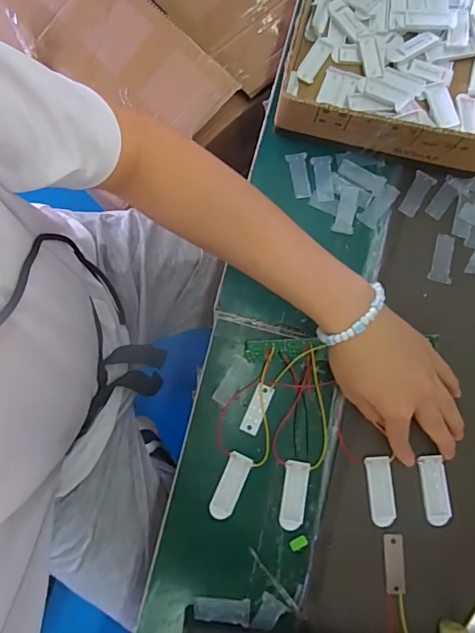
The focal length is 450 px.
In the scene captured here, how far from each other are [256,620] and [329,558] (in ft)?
0.266

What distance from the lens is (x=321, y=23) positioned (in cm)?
45.6

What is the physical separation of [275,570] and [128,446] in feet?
0.807

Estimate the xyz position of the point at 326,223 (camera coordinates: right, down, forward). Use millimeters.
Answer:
(88, -102, 460)

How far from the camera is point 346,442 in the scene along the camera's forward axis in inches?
17.66

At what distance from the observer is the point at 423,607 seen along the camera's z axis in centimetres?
44.6

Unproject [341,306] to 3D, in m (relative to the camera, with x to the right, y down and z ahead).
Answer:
(0.080, -0.014, 0.365)

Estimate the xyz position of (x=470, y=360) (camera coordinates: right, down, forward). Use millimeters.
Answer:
(221, 34, 465)

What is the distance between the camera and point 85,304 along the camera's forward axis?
0.430 meters

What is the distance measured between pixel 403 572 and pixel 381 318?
0.228 meters

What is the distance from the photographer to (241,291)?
45.4 cm

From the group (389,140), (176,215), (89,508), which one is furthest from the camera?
(89,508)

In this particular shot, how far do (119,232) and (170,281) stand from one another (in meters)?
0.092

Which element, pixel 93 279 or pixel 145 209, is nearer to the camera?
pixel 145 209

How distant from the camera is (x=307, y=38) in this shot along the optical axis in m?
0.458

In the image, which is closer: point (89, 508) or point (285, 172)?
point (285, 172)

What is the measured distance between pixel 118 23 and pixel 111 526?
0.697 meters

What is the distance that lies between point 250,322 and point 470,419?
0.225 m

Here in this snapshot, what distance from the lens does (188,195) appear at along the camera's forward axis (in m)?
0.344

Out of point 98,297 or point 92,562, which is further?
point 92,562

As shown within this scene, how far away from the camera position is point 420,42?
0.447 meters

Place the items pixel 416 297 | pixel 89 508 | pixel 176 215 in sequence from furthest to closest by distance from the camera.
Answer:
1. pixel 89 508
2. pixel 416 297
3. pixel 176 215

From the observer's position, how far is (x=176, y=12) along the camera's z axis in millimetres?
691
